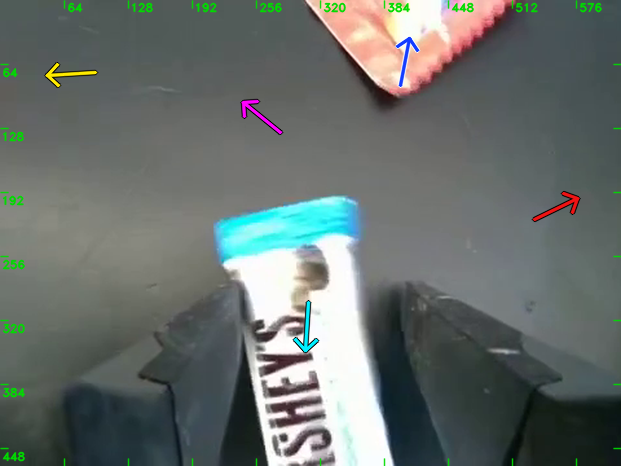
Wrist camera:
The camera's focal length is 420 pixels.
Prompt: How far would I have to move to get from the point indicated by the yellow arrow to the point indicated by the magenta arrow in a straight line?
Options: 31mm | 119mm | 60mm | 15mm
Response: 60mm

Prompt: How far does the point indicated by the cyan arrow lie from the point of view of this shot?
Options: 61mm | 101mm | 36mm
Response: 101mm

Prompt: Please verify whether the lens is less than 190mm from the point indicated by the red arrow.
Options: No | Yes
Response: Yes

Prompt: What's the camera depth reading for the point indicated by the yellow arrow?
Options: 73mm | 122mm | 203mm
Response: 122mm

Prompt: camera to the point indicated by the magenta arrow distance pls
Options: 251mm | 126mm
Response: 126mm

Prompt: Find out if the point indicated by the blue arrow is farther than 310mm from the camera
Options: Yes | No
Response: No

